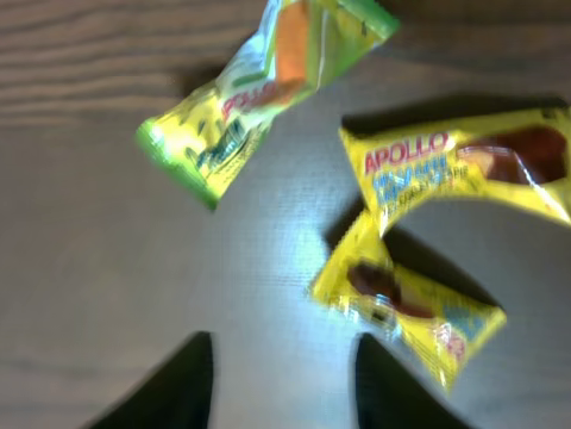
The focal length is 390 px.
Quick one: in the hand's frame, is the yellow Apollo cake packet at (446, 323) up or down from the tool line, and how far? The TCP, moving up or down in the gripper frame to center on the yellow Apollo cake packet at (446, 323), needs to go 6.1 cm down.
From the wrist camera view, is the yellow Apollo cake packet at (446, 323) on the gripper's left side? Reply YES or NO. NO.
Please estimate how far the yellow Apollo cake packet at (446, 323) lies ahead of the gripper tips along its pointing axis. The remaining forward travel before the fingers are even with the yellow Apollo cake packet at (446, 323) is 7.8 cm.
